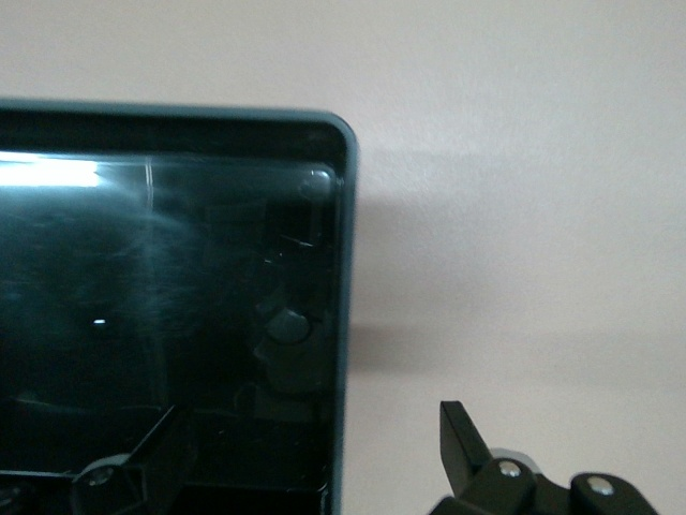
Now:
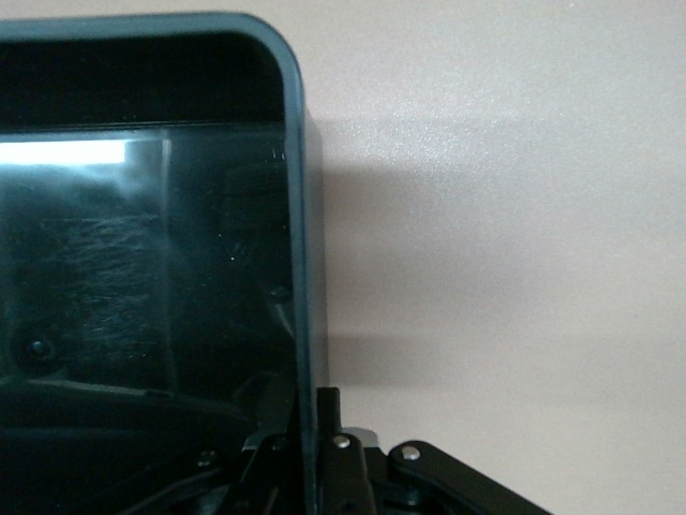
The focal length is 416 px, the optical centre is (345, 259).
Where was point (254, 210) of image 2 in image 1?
[276, 221]
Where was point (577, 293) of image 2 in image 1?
[531, 286]
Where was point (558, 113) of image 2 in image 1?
[510, 146]
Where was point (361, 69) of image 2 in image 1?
[360, 113]
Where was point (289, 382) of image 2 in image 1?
[302, 361]
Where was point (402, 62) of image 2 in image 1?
[391, 108]
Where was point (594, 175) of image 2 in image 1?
[539, 193]
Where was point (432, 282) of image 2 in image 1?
[417, 278]
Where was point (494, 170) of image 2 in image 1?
[463, 189]
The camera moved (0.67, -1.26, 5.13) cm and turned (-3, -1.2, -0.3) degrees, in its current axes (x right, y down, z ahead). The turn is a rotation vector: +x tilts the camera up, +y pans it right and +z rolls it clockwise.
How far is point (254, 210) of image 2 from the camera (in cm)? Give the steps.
Match in image 1: (276, 221)
Lens distortion: small
Corrected for the turn = (276, 221) rotated by (3, 1.2, 0.3) degrees = (285, 199)
Parallax in x = 285 − 254 = 31 px
Pixels from centre = 285 − 345 = -60 px
Depth = (focal length × move right − pixels from centre × move ahead) ÷ parallax = (416 × 0.67 − (-60) × 5.13) ÷ 31 = (278.72 − (-307.8)) ÷ 31 = 586.52 ÷ 31 = 18.9 cm
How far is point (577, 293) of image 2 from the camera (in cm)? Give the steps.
Match in image 1: (531, 286)
Lens distortion: small
Corrected for the turn = (531, 286) rotated by (3, 1.2, 0.3) degrees = (541, 265)
Parallax in x = 541 − 577 = -36 px
Pixels from centre = 541 − 345 = 196 px
Depth = (focal length × move right − pixels from centre × move ahead) ÷ parallax = (416 × 0.67 − 196 × 5.13) ÷ (-36) = (278.72 − 1005.48) ÷ (-36) = -726.76 ÷ (-36) = 20.2 cm
